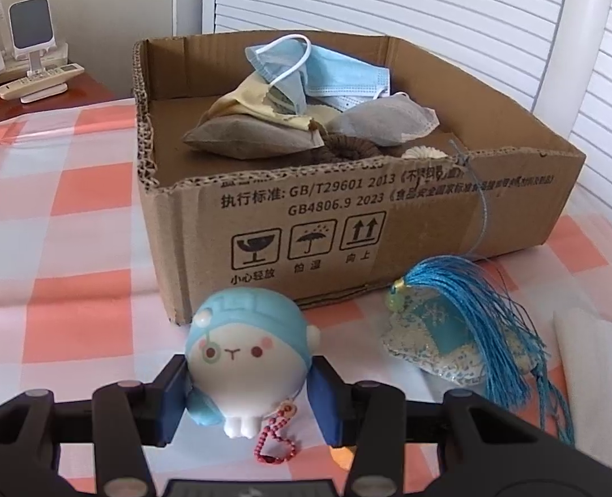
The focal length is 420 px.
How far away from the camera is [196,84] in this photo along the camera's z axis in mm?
348

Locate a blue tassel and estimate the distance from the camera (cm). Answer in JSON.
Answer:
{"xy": [475, 314], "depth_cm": 17.1}

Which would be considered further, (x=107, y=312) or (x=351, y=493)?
(x=107, y=312)

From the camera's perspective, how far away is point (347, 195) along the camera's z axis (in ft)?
0.541

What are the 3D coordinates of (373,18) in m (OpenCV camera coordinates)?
(0.110, -0.343, 0.563)

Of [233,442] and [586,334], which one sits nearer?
[233,442]

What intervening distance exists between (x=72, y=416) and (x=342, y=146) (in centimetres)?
23.1

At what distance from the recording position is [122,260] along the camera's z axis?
21.3cm

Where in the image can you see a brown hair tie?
[345, 147]

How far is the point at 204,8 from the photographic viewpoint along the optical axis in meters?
0.842

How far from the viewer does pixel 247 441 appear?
0.497ft

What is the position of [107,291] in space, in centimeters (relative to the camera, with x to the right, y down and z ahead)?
(-10.0, 2.1, 19.5)

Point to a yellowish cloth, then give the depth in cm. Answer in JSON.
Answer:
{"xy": [255, 102], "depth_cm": 26.3}

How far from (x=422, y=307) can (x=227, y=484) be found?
13.8 centimetres

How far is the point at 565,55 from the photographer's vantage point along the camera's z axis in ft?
1.158

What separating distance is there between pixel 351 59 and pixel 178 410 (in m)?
0.334

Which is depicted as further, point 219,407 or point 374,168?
point 374,168

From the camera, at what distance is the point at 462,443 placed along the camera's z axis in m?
0.072

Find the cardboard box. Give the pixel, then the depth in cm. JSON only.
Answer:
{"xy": [368, 223], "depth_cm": 18.1}

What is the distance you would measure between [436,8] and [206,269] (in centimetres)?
50.8

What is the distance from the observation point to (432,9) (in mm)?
487

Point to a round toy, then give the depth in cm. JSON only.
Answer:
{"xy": [248, 354], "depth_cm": 12.5}
